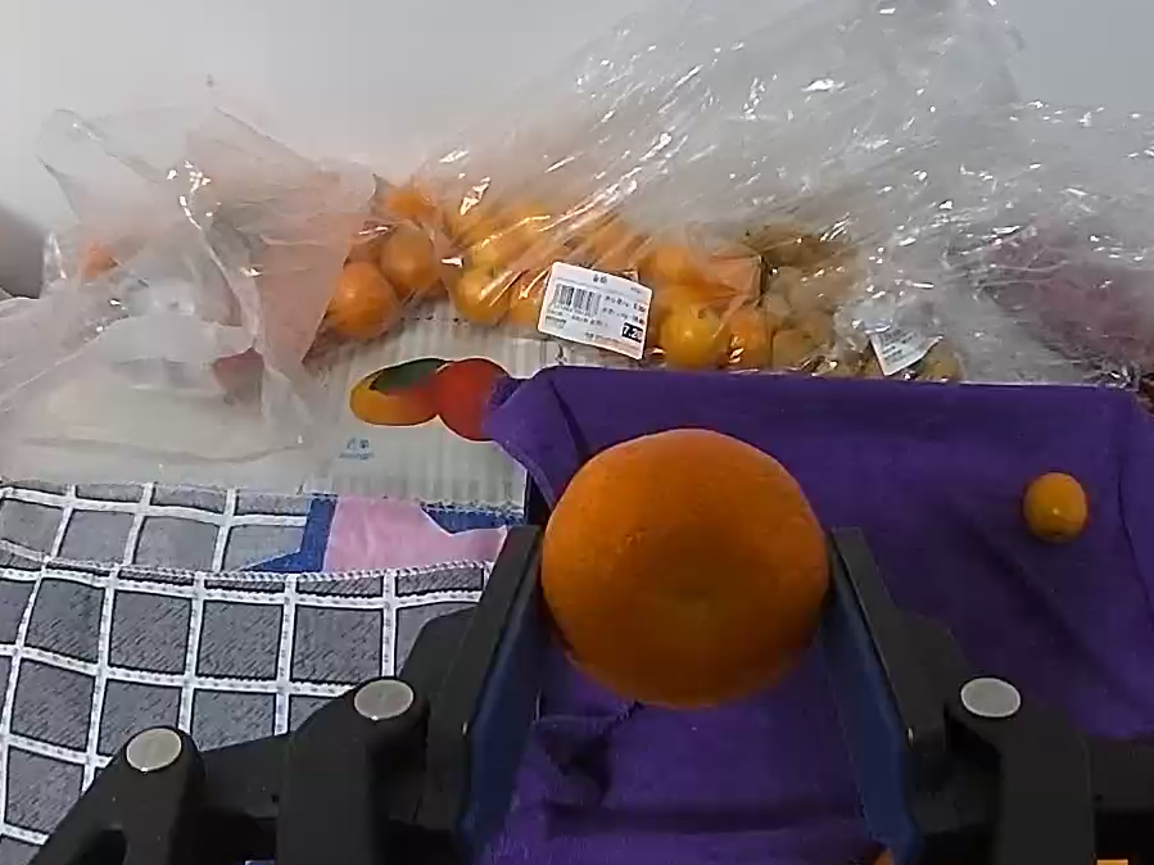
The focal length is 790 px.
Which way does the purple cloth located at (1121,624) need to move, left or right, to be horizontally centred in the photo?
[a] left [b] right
[a]
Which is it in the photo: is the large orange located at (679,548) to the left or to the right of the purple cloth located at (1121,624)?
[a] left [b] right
[a]
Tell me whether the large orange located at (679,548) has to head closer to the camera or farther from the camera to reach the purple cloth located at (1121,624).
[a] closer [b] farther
[b]
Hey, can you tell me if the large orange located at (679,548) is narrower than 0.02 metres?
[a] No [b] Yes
[a]
